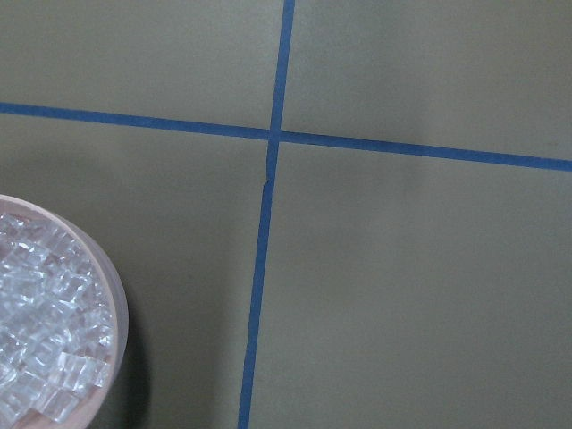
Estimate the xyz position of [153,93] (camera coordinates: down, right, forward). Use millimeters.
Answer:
(-113, -126, 389)

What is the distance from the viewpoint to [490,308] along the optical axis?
38.1cm

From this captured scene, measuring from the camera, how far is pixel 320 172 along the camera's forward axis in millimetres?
386

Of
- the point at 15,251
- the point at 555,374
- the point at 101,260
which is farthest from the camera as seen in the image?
the point at 555,374

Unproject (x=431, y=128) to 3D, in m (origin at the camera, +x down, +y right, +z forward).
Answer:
(-0.079, 0.134, 0.386)

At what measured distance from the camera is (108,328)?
1.084 ft

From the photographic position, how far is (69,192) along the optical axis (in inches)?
15.24

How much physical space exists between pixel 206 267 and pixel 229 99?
0.159 m

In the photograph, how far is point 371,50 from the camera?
1.272ft

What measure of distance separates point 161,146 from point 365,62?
0.678 feet

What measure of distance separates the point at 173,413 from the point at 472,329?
0.286 metres

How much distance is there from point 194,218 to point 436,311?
240 millimetres

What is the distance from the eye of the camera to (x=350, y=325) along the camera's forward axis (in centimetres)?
38.2

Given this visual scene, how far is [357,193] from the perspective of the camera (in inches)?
15.16

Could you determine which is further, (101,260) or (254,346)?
(254,346)

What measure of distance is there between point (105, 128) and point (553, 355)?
467mm

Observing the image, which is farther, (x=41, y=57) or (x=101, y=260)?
(x=41, y=57)

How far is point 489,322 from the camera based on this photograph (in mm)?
381

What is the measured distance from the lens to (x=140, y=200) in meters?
0.386

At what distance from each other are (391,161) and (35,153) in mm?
335

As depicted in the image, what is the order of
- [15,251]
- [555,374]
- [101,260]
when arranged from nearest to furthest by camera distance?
[101,260] < [15,251] < [555,374]

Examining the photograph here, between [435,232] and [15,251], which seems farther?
[435,232]

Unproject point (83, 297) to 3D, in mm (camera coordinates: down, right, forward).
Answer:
(67, -163, 330)
